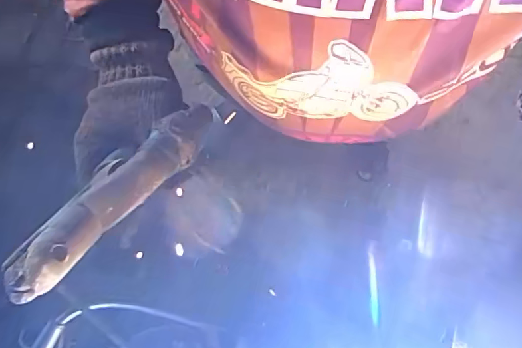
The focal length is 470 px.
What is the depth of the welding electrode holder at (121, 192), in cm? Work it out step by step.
Edge pixels: (4, 291), (207, 107)
Physical size ≈ 16.7 cm
Size in pixels = √((207 - 4)² + (291 - 107)²) = 274 px
Distance from the camera = focal length · physical size / size in pixels = 470 · 16.7 / 274 = 28.6 cm
